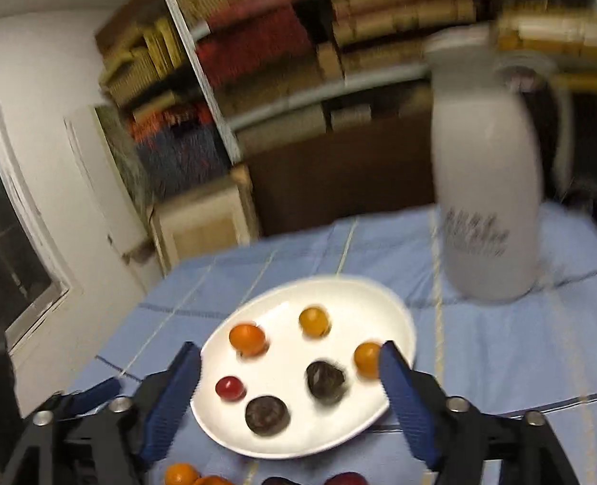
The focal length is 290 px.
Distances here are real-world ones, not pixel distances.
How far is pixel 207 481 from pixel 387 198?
1076mm

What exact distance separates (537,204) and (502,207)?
0.057 metres

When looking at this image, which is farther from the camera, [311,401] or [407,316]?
[407,316]

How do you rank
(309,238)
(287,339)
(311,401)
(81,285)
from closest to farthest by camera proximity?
(311,401), (287,339), (309,238), (81,285)

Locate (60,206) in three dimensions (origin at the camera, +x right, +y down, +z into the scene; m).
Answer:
(-1.109, -0.199, 1.042)

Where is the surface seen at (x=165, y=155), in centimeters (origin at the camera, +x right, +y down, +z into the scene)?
(-70.5, -48.0, 141.1)

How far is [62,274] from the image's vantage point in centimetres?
104.9

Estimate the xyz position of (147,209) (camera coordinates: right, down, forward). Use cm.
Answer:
(-84.1, -20.2, 148.6)

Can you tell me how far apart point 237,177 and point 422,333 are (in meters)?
1.063

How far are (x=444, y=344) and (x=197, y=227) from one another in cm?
126.8

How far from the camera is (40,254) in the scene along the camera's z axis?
975 mm

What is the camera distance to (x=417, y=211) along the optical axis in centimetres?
55.4

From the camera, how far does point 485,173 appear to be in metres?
0.246

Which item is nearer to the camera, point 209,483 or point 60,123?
point 209,483

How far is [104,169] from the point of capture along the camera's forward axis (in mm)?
1261

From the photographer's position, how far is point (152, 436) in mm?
60

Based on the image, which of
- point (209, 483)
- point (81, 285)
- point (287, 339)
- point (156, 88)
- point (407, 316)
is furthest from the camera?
point (156, 88)

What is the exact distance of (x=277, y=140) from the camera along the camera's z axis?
1.192 meters

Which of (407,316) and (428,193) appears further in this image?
(428,193)

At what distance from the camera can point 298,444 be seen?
8.47 inches

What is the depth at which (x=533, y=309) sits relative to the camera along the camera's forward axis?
25.5 cm

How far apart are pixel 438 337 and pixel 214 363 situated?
272 mm

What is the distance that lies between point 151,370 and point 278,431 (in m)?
0.265
